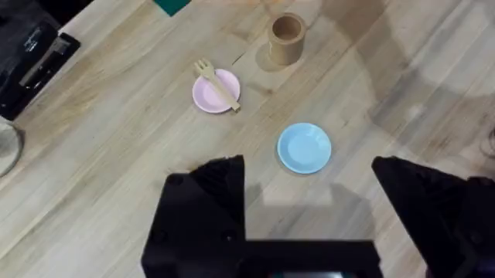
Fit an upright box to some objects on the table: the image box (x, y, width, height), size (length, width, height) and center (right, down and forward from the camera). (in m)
wooden cup: [268, 13, 39, 53], [0.062, 0.053, 0.058], [0.063, -0.158, 0.459] m

